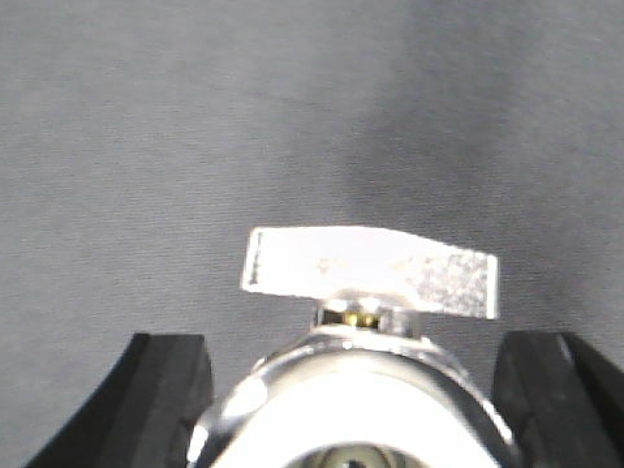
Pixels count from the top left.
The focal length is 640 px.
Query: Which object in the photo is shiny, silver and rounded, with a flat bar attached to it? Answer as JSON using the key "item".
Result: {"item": "rounded metal part"}
Query: Is the separation between the point at [130, 108] and the camera under 0.24 m? Return a boolean.
Result: false
Query: Depth reading at point [201, 297]? No need to be exact.
Result: 0.29 m
Query: Depth reading at the point at [366, 436]? No need to be exact.
Result: 0.09 m
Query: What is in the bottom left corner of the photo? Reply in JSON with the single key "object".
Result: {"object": "black gripper finger"}
Query: How far apart, point to point, are point [378, 213] and the point at [130, 108]? No need to be exact.
Result: 0.12 m
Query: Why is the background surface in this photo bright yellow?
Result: The background surface isn't bright yellow; it is dark grey.
